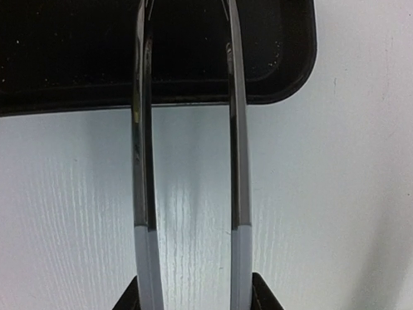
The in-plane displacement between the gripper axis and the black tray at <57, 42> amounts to 9.3 cm to the left and 7.4 cm up.
